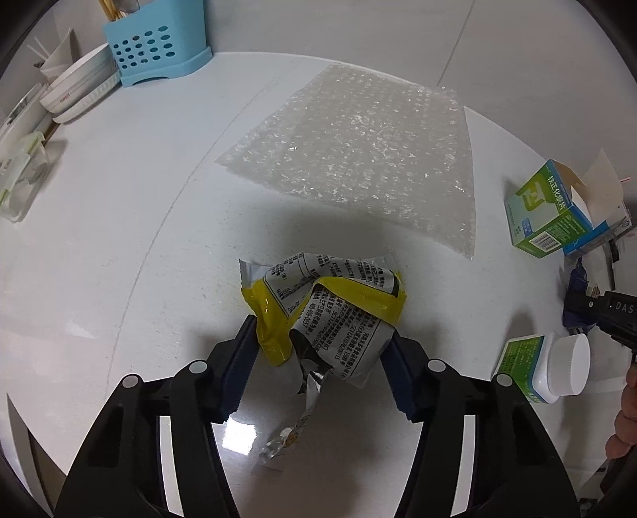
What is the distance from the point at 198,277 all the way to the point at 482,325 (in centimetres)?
18.8

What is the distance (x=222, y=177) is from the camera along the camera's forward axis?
160 mm

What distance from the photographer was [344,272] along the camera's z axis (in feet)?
0.354

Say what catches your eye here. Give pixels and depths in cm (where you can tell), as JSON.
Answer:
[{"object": "bubble wrap sheet", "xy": [358, 143], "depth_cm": 18.2}, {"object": "green box", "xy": [545, 215]}, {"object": "white-capped bottle", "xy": [549, 369]}, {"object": "torn wrapper strip", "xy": [286, 434], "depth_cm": 10.7}, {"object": "blue caddy", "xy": [155, 44]}, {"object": "white table", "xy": [139, 223], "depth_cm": 14.3}]

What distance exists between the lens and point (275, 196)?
15.7cm

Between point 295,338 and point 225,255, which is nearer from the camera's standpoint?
point 295,338

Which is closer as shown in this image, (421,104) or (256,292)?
(256,292)

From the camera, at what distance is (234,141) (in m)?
0.174

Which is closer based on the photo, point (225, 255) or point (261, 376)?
point (261, 376)

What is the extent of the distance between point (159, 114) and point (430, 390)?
312 millimetres

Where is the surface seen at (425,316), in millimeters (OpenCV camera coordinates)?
(67, 33, 137)

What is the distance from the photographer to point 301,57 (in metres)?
0.243

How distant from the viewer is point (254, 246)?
0.144 metres

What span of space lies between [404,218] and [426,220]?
0.017 meters

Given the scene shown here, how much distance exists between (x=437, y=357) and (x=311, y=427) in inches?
3.32

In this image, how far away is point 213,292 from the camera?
132mm

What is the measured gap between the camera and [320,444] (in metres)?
0.107

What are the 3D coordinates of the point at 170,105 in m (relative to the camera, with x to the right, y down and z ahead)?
(-0.160, -0.173, 0.195)
